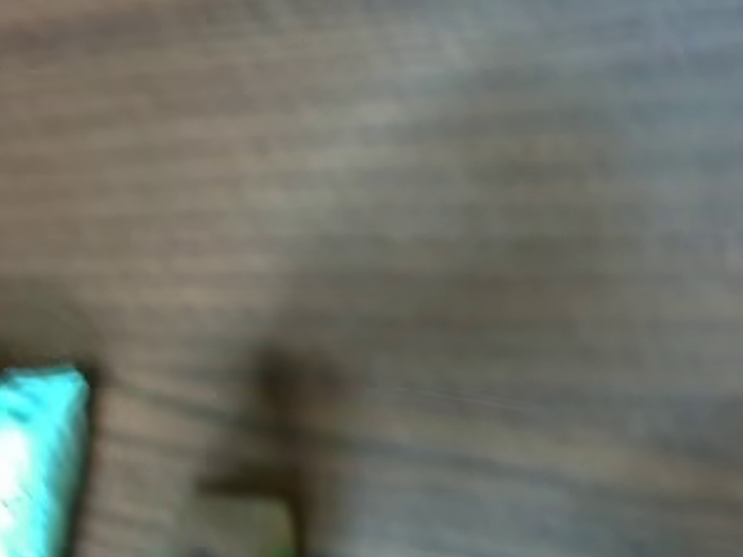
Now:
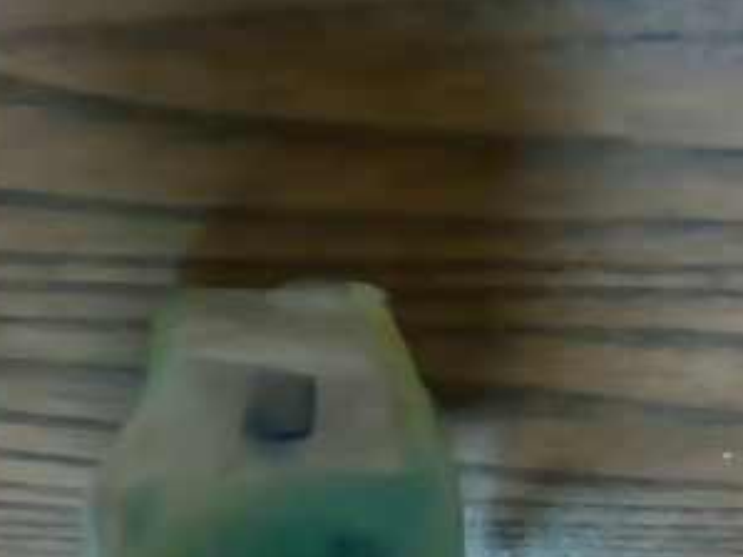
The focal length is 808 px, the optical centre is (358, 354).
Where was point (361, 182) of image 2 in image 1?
[286, 448]
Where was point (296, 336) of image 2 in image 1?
[238, 527]
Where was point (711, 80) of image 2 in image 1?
[451, 419]
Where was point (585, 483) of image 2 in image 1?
out of view
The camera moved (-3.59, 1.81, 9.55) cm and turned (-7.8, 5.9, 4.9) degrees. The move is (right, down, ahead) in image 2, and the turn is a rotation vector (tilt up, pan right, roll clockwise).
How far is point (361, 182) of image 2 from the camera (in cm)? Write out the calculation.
Same point in image 1: (286, 448)
Lens distortion: small
Without the rotation = (286, 448) rotated by (7.8, -5.9, -4.9) degrees = (206, 348)
Parallax in y = 348 − 182 = 166 px
Pixels from centre = 348 − 354 = -6 px
Depth = (focal length × move down − pixels from centre × move ahead) / parallax = (808 × 1.81 − (-6) × 9.55) / 166 = (1462.48 − (-57.3)) / 166 = 1519.78 / 166 = 9.2 cm
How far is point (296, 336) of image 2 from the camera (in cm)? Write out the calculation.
Same point in image 1: (238, 527)
Lens distortion: small
Without the rotation = (238, 527) rotated by (7.8, -5.9, -4.9) degrees = (165, 430)
Parallax in x = 165 − 296 = -131 px
Pixels from centre = 165 − 358 = -193 px
Depth = (focal length × move right − pixels from centre × move ahead) / parallax = (808 × (-3.59) − (-193) × 9.55) / (-131) = (-2900.72 − (-1843.15)) / (-131) = -1057.57 / (-131) = 8.1 cm
